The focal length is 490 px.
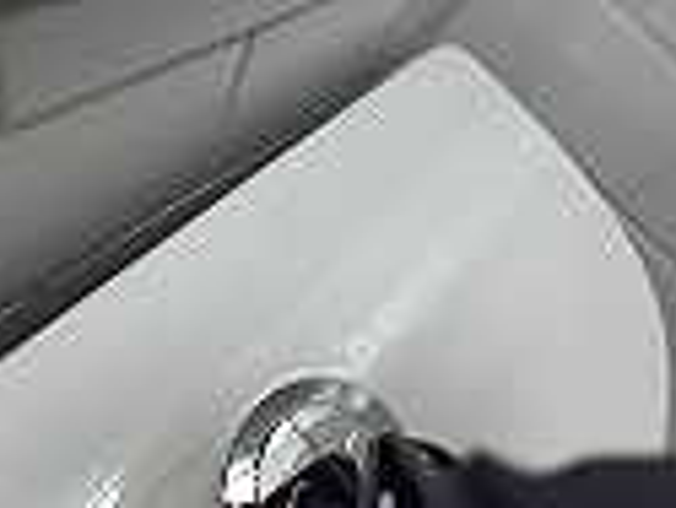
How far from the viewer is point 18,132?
16.8 cm

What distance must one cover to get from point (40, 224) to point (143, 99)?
74 mm

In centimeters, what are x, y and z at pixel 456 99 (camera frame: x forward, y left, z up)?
(40.2, -9.6, 12.5)

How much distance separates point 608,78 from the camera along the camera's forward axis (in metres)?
0.338

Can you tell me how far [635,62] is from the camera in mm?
324

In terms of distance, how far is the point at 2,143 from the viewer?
0.165 meters

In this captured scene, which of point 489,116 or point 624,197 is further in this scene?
point 489,116

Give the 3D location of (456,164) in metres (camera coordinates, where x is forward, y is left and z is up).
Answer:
(0.381, -0.091, 0.068)

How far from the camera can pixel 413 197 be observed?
0.384 metres

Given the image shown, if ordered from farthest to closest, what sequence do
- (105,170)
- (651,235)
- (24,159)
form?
1. (651,235)
2. (105,170)
3. (24,159)

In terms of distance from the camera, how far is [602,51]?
33.5cm

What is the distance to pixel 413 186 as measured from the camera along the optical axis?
38.2cm

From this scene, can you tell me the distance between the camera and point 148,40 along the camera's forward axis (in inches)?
7.28

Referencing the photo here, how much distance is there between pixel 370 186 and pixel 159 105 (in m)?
0.191

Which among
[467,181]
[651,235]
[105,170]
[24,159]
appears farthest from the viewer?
[467,181]

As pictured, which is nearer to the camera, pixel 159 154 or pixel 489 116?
pixel 159 154

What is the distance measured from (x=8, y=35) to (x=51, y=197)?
3.11 inches

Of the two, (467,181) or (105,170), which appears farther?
(467,181)

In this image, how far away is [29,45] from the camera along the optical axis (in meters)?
0.148

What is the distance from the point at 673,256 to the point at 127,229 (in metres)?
0.331

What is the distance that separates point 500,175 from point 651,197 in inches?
4.13

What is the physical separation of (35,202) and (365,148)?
0.246m

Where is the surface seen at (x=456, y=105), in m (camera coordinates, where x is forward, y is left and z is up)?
(0.399, -0.095, 0.119)
